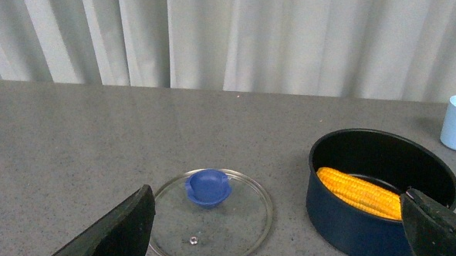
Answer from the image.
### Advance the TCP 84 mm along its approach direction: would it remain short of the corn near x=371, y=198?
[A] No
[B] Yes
B

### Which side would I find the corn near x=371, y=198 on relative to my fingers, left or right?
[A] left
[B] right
B

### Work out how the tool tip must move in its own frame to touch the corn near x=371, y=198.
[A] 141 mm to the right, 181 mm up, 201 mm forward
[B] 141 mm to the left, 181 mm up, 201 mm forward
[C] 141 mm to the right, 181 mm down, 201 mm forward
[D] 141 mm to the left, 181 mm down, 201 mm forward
C

